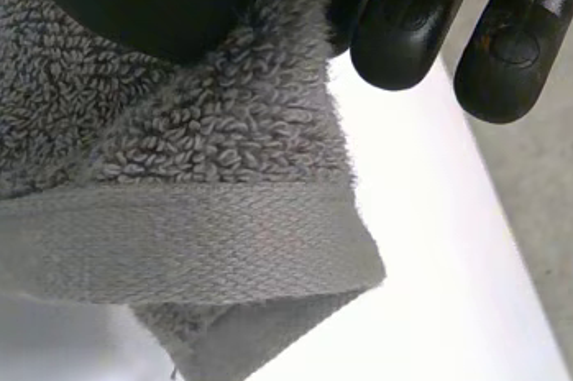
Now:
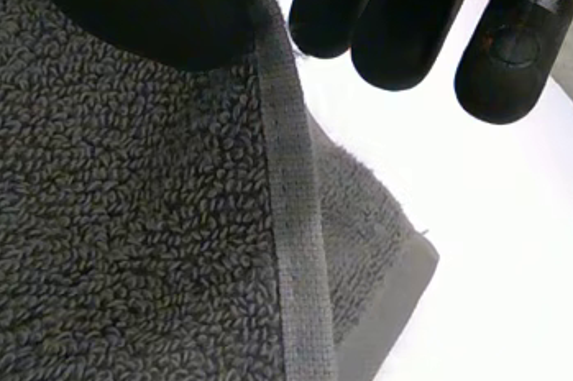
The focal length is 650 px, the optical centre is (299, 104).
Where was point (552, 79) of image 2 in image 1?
[476, 150]
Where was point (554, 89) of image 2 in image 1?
[475, 159]
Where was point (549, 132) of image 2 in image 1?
[460, 195]
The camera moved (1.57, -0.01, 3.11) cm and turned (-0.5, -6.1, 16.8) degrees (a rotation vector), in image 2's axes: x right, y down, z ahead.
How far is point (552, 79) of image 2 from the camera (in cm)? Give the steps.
Same point in image 1: (476, 150)
Lens distortion: small
Without the rotation = (476, 150) rotated by (0.5, 6.1, -16.8) degrees = (557, 81)
Parallax in x = 557 - 552 = 5 px, too small to triangulate
Depth ≈ 59.2 cm
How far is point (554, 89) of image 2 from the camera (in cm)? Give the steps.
Same point in image 1: (475, 159)
Lens distortion: small
Without the rotation = (475, 159) rotated by (0.5, 6.1, -16.8) degrees = (559, 90)
Parallax in x = 559 - 554 = 5 px, too small to triangulate
Depth ≈ 57.7 cm
